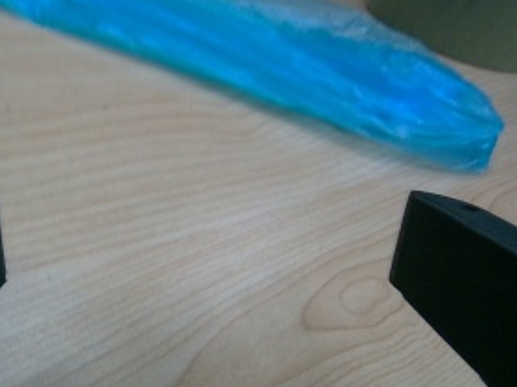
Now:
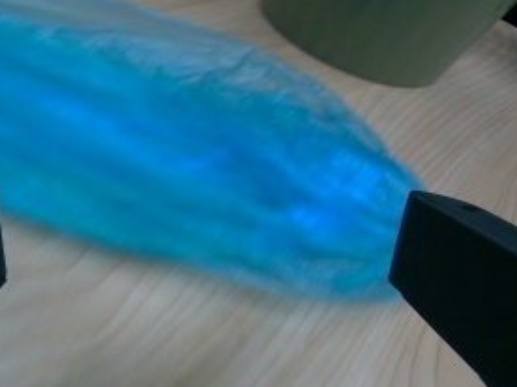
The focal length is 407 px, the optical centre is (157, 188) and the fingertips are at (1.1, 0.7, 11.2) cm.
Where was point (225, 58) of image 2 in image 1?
[337, 20]
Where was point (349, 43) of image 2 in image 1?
[441, 30]
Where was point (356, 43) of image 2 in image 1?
[448, 30]
